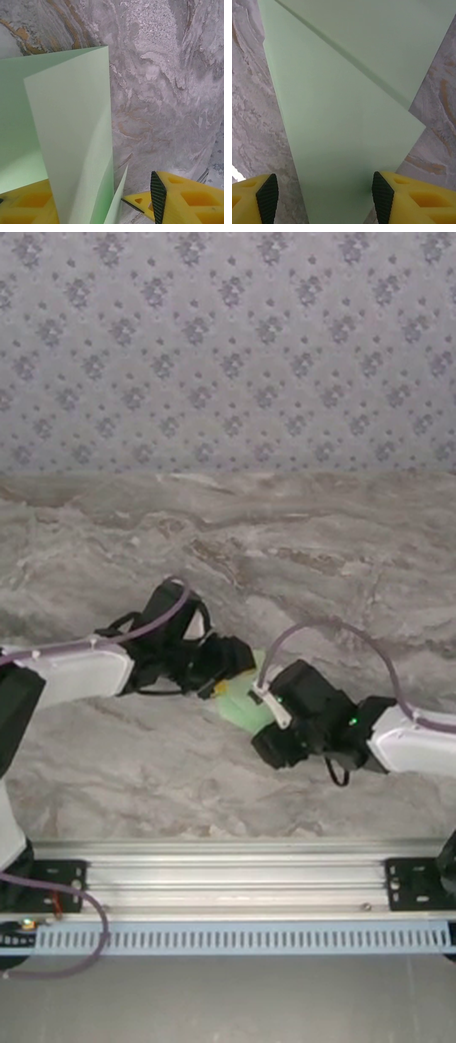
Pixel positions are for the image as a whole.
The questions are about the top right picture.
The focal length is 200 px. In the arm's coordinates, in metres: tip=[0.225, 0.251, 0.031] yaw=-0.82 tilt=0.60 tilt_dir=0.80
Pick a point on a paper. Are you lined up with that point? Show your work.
Paper: pixel (347, 137)
Going straight down, the gripper lands at: (326, 175)
Gap right in the image ≈ 0.012 m
Gap up in the image ≈ 0.020 m
Image right, in the arm's axes = (cos(yaw), sin(yaw)) = (cos(-0.82), sin(-0.82)) = (0.682, -0.731)
Image up, in the arm's axes = (-sin(yaw), cos(yaw)) = (0.731, 0.682)
Move = gap right · image right + gap up · image up = 0.012 · (0.682, -0.731) + 0.020 · (0.731, 0.682) = (0.023, 0.005) m
Target = tip + move = (0.225, 0.251) + (0.023, 0.005) = (0.248, 0.256) m
Distance to move = √(0.023² + 0.005²) = 0.024 m
Lined up (within 0.02 m)? 0.024 ≥ 0.02, so no
